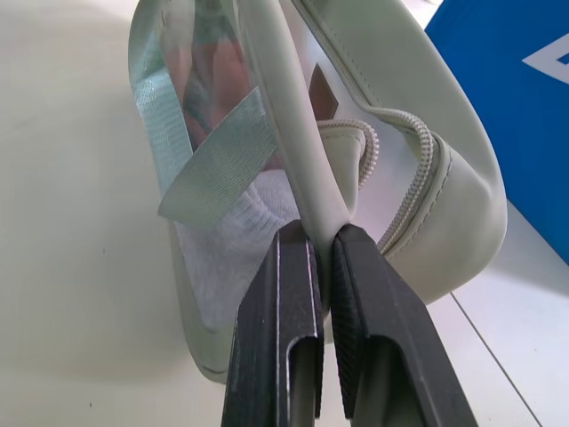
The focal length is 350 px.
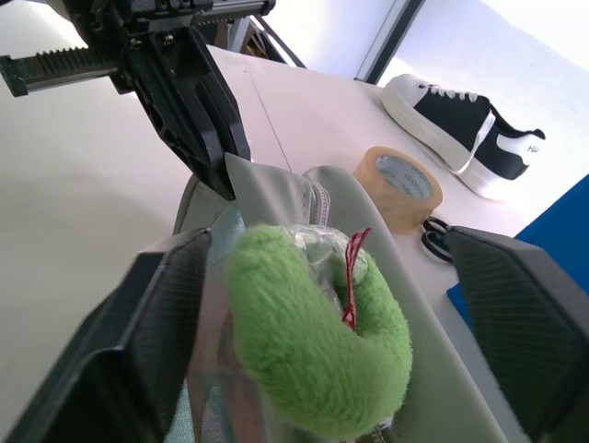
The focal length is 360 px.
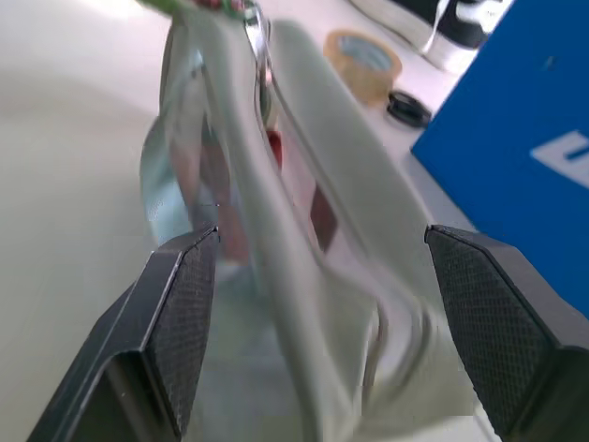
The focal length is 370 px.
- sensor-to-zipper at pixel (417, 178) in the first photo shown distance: 9.8 centimeters
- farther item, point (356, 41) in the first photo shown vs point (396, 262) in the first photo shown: point (356, 41) in the first photo shown
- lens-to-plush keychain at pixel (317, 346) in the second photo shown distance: 7.4 centimeters
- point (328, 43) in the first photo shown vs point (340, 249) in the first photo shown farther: point (328, 43) in the first photo shown
